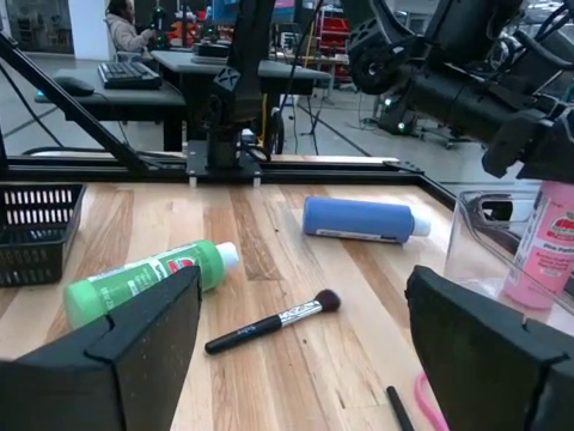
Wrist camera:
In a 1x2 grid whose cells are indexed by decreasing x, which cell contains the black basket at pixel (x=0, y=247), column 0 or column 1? column 1
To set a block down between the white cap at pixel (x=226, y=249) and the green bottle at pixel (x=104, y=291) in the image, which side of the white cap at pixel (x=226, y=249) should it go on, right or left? left
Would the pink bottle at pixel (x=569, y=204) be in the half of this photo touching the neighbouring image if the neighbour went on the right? yes
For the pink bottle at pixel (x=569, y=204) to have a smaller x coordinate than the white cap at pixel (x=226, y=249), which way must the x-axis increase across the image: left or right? left
